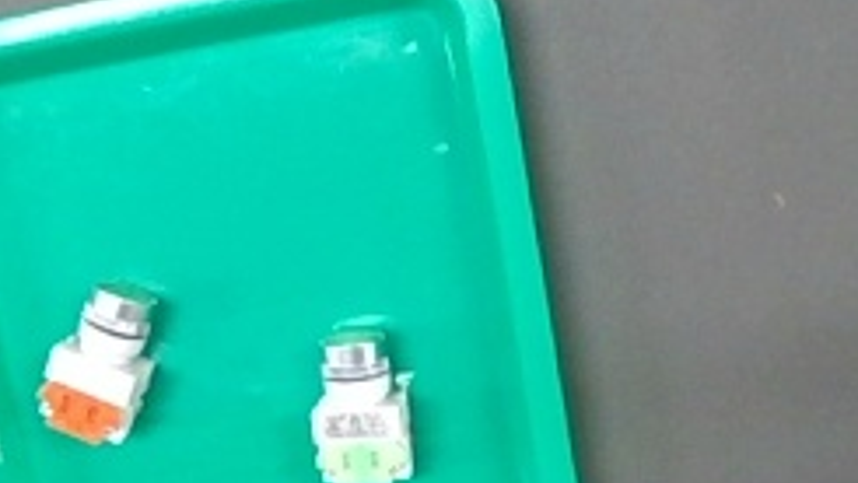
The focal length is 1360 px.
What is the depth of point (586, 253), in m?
0.56
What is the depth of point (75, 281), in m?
0.58
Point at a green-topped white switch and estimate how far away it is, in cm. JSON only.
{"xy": [358, 414], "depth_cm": 55.5}
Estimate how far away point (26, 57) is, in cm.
54.4
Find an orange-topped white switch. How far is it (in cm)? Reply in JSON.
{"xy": [103, 369], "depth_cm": 56.1}
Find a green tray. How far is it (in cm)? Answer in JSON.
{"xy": [236, 134], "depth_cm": 55.8}
